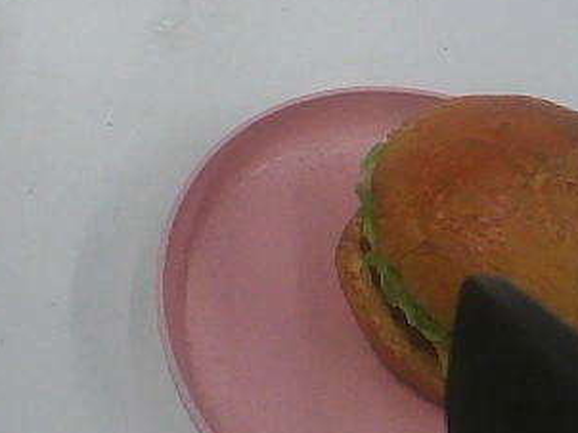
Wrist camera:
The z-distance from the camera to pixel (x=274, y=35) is 50 centimeters.
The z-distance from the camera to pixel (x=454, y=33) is 51 centimeters.
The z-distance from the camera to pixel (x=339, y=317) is 39 centimeters.
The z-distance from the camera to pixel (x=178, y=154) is 44 centimeters.
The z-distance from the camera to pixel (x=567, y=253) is 31 centimeters.
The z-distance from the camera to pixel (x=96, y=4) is 50 centimeters.
